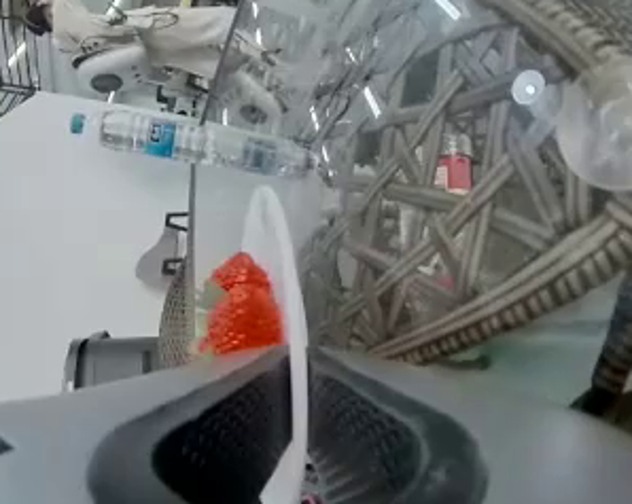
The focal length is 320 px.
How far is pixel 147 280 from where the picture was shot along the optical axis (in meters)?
1.914

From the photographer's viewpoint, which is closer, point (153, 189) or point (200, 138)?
point (200, 138)

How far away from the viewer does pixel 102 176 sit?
6.716ft

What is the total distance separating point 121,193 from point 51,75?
3.023 metres

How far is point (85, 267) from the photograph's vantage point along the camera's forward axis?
1.733 metres

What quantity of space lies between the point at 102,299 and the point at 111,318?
13.0 centimetres

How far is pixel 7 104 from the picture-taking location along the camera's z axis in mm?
3107

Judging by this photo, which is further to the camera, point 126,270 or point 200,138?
point 126,270

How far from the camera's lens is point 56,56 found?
290.1 cm

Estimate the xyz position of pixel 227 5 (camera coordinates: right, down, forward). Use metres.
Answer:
(-0.570, -1.570, 1.625)

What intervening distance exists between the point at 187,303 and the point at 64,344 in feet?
5.002

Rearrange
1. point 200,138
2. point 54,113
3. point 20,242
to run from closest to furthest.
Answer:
point 200,138 < point 20,242 < point 54,113

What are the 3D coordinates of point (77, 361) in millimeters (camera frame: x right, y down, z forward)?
(-882, 450, 1045)

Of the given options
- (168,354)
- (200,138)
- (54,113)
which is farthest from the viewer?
(54,113)

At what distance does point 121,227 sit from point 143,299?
0.535 metres

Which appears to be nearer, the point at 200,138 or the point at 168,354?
the point at 200,138

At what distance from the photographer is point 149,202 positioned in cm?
216.3

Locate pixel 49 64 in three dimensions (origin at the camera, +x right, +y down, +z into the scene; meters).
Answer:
(-3.526, -2.291, 2.943)

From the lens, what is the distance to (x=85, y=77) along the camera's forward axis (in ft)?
4.136

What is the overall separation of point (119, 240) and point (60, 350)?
2.578 feet

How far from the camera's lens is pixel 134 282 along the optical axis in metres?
1.863

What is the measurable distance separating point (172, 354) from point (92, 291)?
1.321 meters

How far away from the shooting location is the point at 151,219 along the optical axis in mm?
2112
